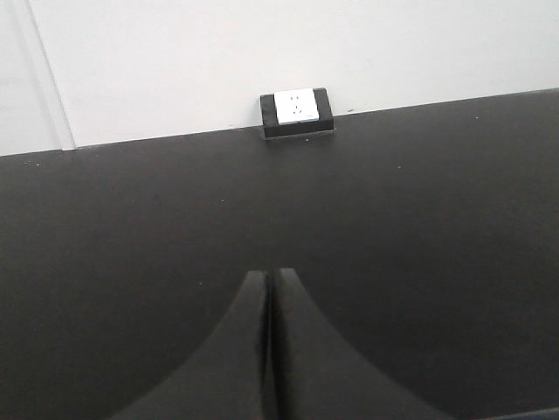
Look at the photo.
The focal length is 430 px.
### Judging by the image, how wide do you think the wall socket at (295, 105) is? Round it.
roughly 9 cm

